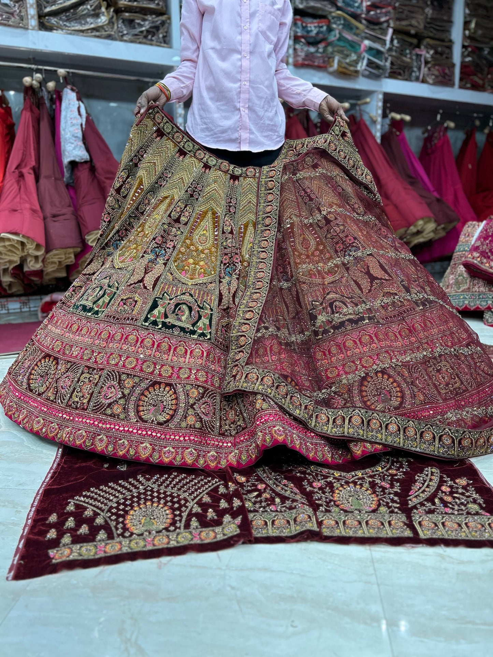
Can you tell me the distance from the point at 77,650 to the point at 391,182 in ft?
11.8

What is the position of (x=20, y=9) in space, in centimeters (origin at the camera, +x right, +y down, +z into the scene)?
(-125, -177, 291)

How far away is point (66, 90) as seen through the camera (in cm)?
307

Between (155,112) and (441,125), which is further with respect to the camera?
(441,125)

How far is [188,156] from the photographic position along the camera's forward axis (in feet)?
5.63

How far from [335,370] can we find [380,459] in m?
0.25

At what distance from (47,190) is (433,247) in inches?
114

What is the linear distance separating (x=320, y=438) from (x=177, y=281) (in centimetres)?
61

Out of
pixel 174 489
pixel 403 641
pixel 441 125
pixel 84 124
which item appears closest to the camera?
pixel 403 641

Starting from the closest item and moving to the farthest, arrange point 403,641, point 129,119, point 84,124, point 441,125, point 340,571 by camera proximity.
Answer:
1. point 403,641
2. point 340,571
3. point 84,124
4. point 129,119
5. point 441,125

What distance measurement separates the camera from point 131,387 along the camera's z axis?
4.45 ft

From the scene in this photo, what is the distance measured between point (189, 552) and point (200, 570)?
0.17 ft

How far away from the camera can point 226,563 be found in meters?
0.96

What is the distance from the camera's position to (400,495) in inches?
45.4

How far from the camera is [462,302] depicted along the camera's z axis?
125 inches

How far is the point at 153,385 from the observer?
4.45ft

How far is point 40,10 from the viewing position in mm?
2977

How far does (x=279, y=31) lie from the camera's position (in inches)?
71.6

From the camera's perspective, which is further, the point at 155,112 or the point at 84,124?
the point at 84,124

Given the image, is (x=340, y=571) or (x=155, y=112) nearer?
(x=340, y=571)

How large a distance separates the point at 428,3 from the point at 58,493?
4618 mm

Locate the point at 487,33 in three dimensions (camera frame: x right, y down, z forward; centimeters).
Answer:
(204, -250, 445)

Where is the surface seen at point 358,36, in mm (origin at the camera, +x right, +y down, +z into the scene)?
(816, -2127, 3832)
